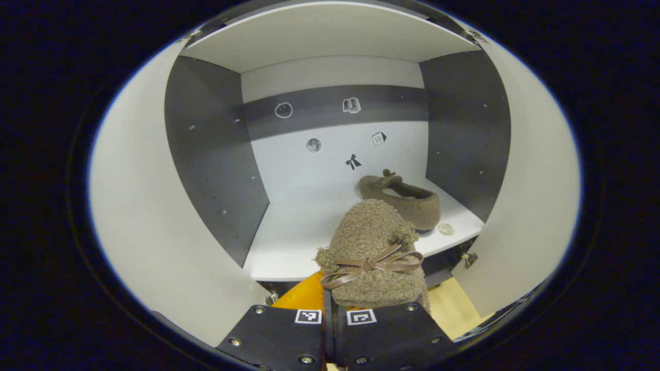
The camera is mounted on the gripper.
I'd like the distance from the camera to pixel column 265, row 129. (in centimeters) about 52.3 centimeters
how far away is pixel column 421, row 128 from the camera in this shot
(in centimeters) about 55.4 centimeters
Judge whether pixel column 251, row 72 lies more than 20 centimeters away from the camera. yes
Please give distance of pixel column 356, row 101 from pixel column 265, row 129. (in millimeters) about 343 millimeters
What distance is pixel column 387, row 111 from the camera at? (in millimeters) about 525 millimeters
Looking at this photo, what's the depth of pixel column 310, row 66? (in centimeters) about 43.3 centimeters
